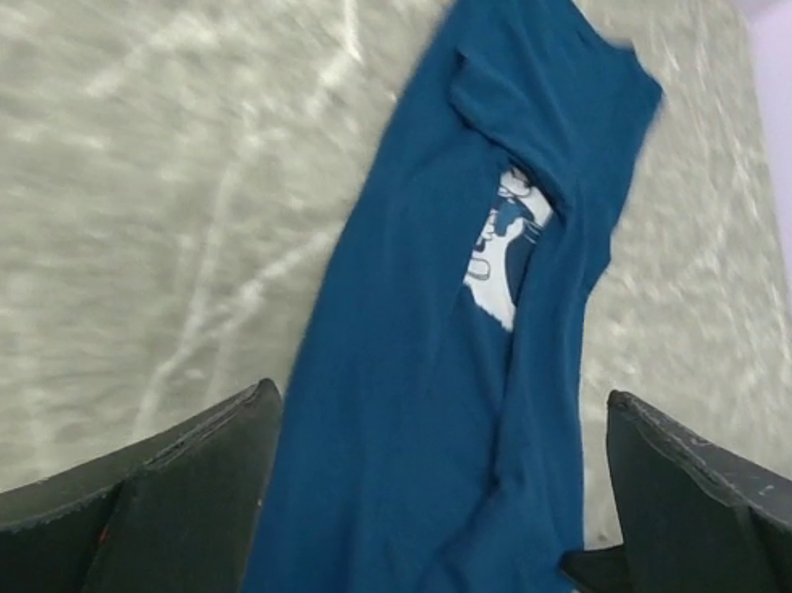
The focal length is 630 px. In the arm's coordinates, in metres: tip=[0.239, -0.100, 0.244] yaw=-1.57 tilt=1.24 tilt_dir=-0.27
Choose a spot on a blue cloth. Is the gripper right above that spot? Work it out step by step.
Blue cloth: pixel (423, 516)
Spot straight below the gripper: (175, 448)
Gap right in the picture ≈ 0.159 m
Gap up in the picture ≈ -0.034 m
Picture right, in the arm's axes = (cos(yaw), sin(yaw)) = (cos(-1.57), sin(-1.57)) = (0.001, -1.000)
Picture up, in the arm's axes = (-sin(yaw), cos(yaw)) = (1.000, 0.001)
Move = gap right × picture right + gap up × picture up = 0.159 × (0.001, -1.000) + (-0.034) × (1.000, 0.001) = (-0.034, -0.159) m
Goal = tip + move = (0.239, -0.100) + (-0.034, -0.159) = (0.205, -0.259) m
Length of the move = √((-0.034)² + (-0.159)²) = 0.163 m
Lined up (within 0.02 m)? 0.163 ≥ 0.02, so no
